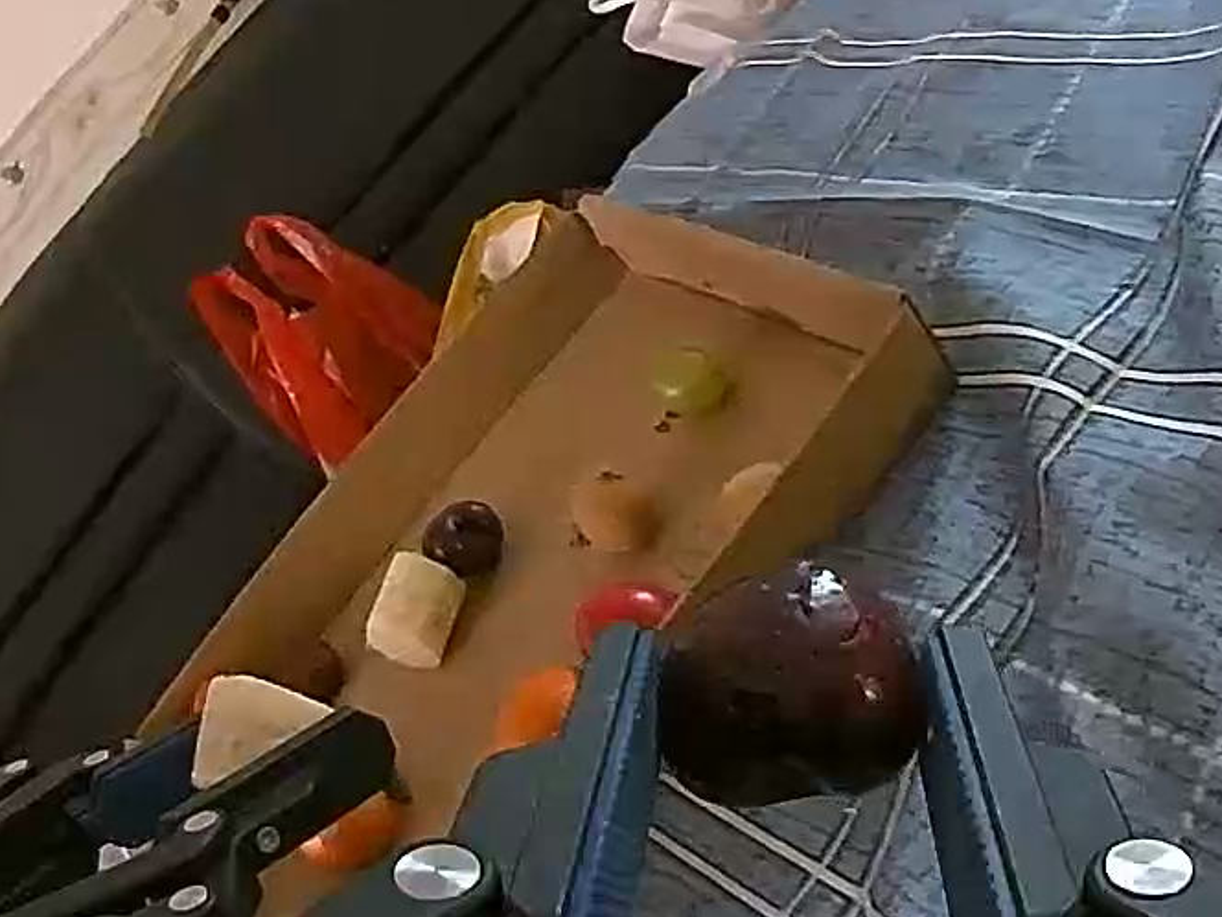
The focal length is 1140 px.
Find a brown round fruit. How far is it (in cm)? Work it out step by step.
Location: (786, 689)
Endpoints: (773, 573), (801, 794)
Size in pixels = √((801 - 773)² + (794 - 573)²) = 223 px
Physical size ≈ 2.4 cm
Distance = focal length × physical size / size in pixels = 1140 × 2.4 / 223 = 12.3 cm
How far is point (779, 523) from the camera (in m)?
0.300
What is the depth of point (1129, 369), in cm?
29.5
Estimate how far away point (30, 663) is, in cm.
104.4
